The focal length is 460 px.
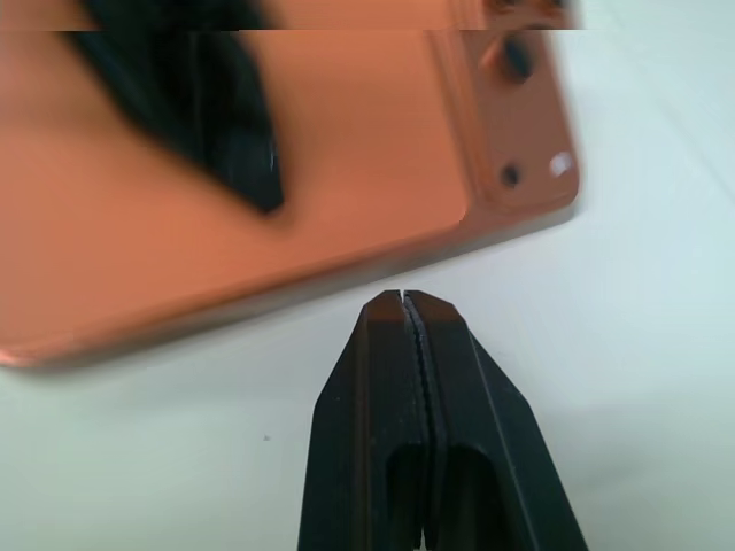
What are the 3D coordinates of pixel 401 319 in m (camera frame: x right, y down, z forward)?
(0.007, 0.008, 0.078)

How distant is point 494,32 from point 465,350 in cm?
12.0

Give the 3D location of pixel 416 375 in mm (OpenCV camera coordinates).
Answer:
(8, 15, 66)

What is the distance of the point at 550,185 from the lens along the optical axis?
0.15 metres

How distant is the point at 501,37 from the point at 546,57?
0.02 meters

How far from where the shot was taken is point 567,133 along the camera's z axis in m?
0.15

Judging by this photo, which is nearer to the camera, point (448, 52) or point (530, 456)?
point (530, 456)

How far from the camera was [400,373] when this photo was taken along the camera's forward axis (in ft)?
0.22

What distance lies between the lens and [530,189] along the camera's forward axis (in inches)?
5.76

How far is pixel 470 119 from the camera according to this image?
142mm

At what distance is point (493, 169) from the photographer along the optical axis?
0.14 metres

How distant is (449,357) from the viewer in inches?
2.69

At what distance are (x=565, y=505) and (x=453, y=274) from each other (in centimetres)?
8.4

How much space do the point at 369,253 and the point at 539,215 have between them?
0.210 ft

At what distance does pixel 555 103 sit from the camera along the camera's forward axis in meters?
0.15

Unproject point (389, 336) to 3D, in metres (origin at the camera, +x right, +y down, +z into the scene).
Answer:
(0.005, 0.010, 0.073)

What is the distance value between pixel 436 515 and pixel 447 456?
0.01 meters

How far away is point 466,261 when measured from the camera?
0.14m

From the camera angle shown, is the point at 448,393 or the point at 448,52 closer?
the point at 448,393

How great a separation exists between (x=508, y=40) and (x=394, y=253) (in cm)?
8.3
